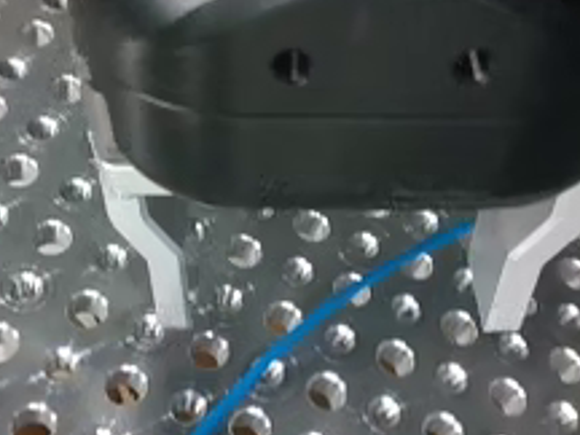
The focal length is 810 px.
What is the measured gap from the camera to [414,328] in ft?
0.644

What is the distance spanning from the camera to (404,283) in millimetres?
203

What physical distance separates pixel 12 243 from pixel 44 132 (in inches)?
1.29

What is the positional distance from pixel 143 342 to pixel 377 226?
6.8 cm

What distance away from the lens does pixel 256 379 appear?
0.583 ft

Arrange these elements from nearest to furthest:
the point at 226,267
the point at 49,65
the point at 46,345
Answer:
1. the point at 46,345
2. the point at 226,267
3. the point at 49,65

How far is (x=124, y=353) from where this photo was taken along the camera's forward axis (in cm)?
17.5

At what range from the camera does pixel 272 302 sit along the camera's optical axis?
191 mm

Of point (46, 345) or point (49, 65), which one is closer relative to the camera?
point (46, 345)

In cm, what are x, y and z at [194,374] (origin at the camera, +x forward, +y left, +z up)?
(17.7, 2.1, -3.4)

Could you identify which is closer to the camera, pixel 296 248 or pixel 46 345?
pixel 46 345

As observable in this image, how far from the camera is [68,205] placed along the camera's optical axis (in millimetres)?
192

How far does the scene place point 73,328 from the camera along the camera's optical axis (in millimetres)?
176

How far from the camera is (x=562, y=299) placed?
21.2 centimetres

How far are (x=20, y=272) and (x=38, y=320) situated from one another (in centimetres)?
1.3

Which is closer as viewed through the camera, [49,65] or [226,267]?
[226,267]

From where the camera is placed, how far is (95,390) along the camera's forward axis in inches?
6.67

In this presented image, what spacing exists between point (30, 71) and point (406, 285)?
11.0 cm

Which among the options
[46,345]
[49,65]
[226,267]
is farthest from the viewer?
[49,65]

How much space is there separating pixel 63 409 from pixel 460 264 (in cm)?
10.5

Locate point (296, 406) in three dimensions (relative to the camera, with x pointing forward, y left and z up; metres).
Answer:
(0.178, -0.001, -0.042)

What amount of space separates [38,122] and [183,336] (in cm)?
6.7

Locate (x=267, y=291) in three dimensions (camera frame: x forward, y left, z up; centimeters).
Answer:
(19.2, 0.5, -1.8)
